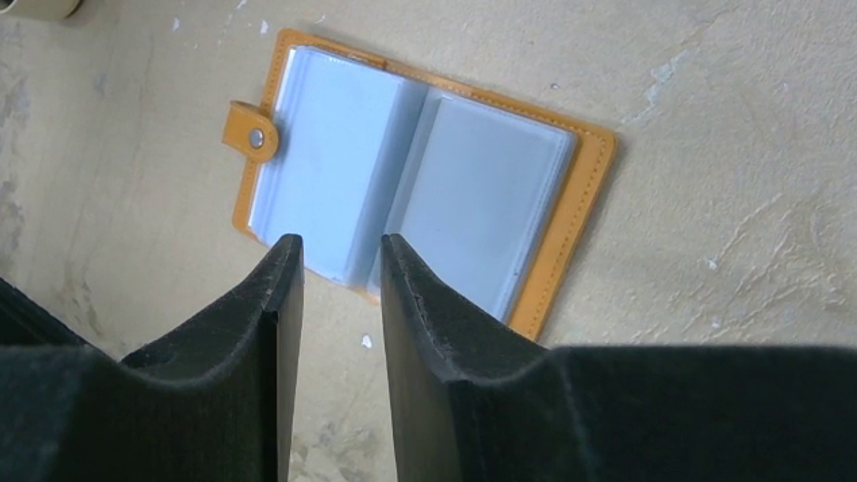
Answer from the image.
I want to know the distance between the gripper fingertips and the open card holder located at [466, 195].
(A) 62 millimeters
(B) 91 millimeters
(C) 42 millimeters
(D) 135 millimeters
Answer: (B)
